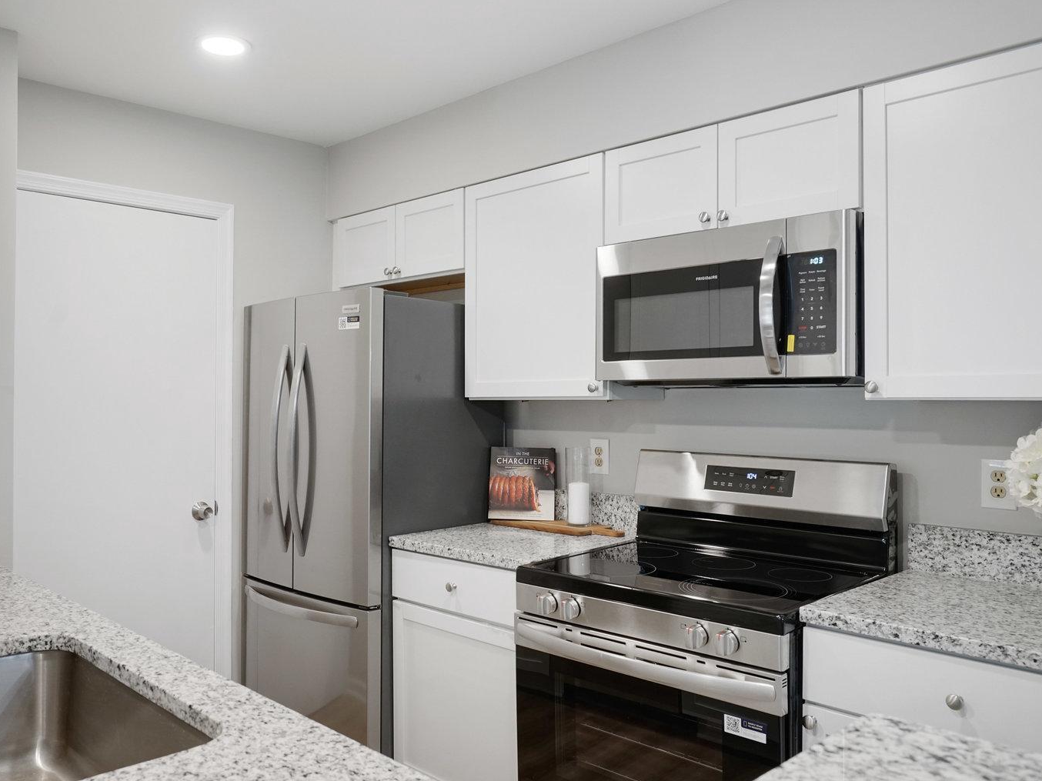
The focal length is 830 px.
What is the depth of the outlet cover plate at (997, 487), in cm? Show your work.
Edge pixels: (999, 459), (999, 509)
True span ≈ 12.3 cm
Span in the image = 509 - 459 = 50 px
Depth = focal length × true span / span in the image = 830 × 12.3 / 50 = 204.2 cm
